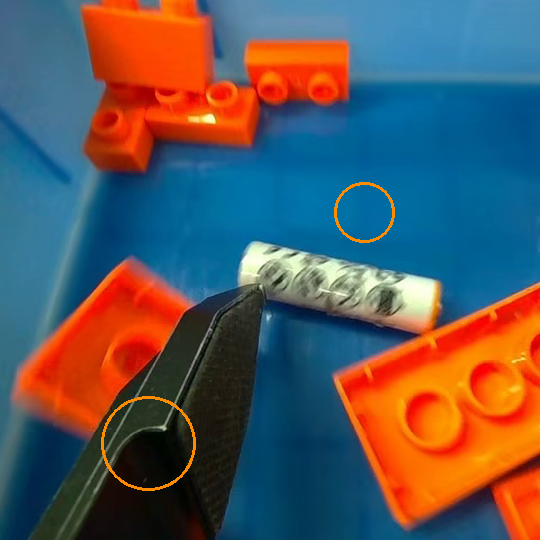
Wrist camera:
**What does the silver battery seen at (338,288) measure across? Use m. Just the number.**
0.014

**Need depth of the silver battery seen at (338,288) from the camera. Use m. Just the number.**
0.108

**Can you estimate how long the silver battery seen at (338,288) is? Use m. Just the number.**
0.050

